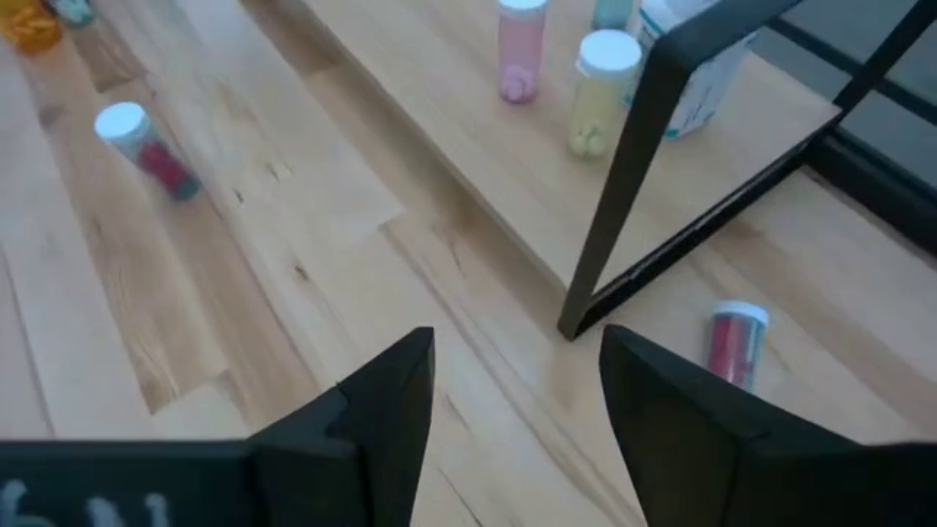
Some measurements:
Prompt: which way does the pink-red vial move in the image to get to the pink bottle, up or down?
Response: up

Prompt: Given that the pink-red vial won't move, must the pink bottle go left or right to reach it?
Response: right

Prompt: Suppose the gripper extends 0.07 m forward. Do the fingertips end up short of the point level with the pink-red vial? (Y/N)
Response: Y

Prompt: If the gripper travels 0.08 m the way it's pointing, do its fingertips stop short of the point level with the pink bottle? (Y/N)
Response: Y

